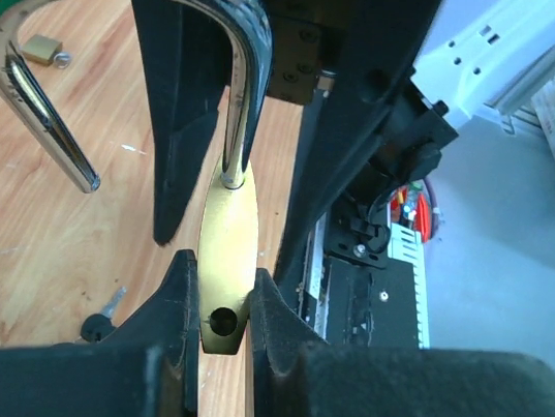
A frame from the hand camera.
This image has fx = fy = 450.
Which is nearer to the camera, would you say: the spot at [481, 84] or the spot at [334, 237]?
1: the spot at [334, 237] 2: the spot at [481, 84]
2

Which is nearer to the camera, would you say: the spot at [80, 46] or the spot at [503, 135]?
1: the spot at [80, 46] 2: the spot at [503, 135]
1

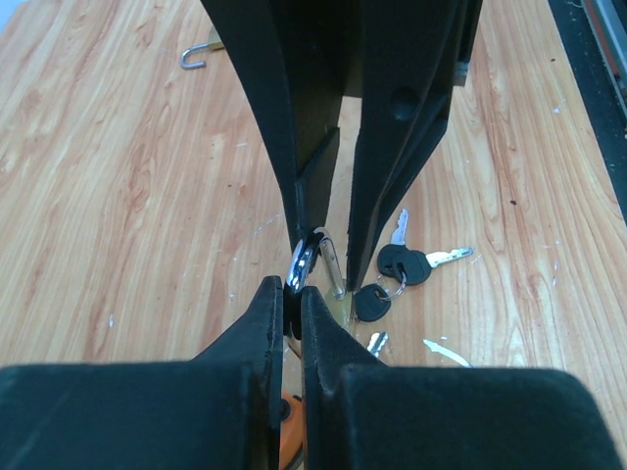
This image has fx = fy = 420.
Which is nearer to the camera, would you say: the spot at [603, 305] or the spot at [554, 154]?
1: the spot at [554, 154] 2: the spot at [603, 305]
2

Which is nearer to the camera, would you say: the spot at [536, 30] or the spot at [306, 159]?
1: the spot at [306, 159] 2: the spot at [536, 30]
1

